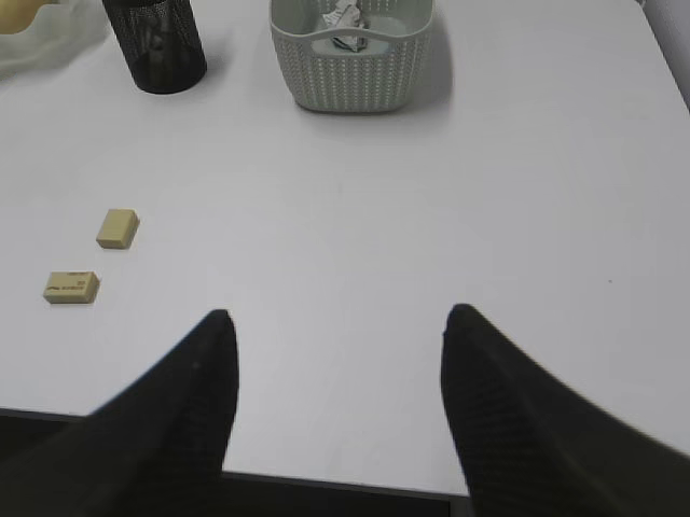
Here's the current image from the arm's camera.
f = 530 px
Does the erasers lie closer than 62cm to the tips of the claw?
yep
